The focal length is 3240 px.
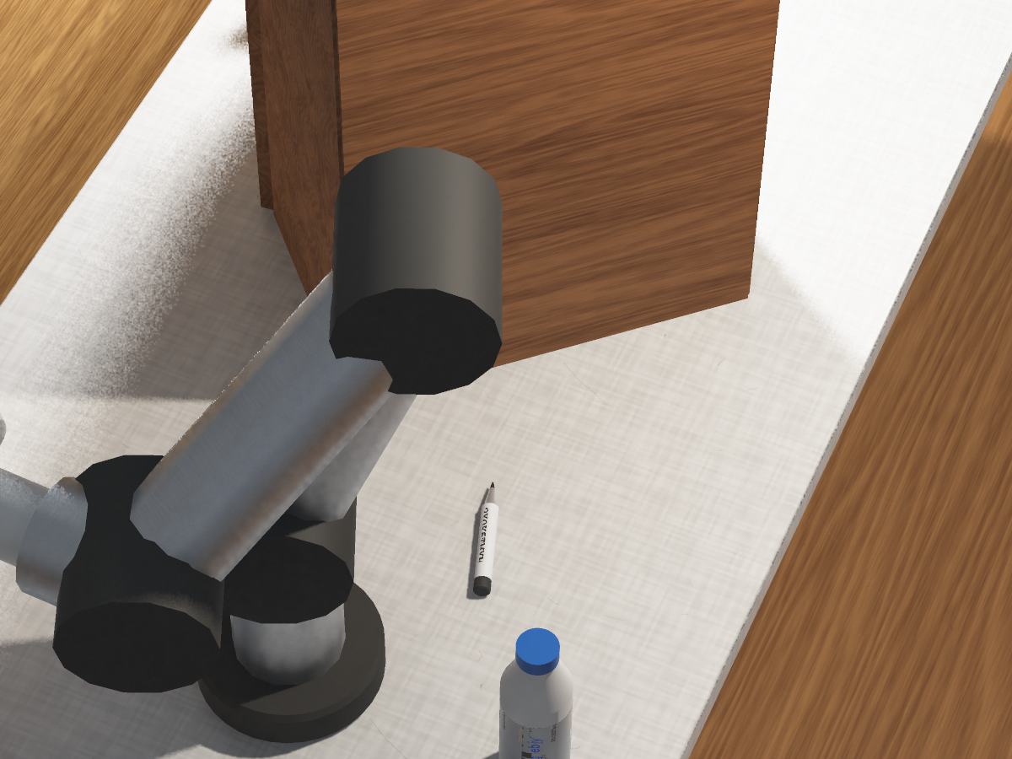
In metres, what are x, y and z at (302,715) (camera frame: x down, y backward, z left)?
(0.239, -2.303, 0.145)

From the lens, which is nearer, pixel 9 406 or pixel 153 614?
pixel 153 614

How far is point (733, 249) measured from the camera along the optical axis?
8.305 ft

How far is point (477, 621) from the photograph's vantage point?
2.395 m

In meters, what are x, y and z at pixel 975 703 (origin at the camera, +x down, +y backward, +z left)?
(0.307, -3.069, -0.445)

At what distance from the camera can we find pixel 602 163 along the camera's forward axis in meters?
2.396

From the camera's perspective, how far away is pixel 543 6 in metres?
2.244

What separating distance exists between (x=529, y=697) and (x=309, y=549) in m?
0.186

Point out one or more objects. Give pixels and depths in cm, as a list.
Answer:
- bottle (535, 700): 220.8 cm

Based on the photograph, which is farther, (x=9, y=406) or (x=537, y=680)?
(x=9, y=406)

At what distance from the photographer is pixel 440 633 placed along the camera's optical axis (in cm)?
238.7

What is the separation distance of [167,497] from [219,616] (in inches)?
3.39

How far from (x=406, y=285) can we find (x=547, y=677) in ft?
1.232

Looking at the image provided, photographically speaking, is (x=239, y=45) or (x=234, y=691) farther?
(x=239, y=45)

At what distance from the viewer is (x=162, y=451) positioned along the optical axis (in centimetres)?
248.9

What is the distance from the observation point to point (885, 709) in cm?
306.5

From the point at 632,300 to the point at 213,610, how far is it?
60.3 cm

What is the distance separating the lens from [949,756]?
9.951 ft
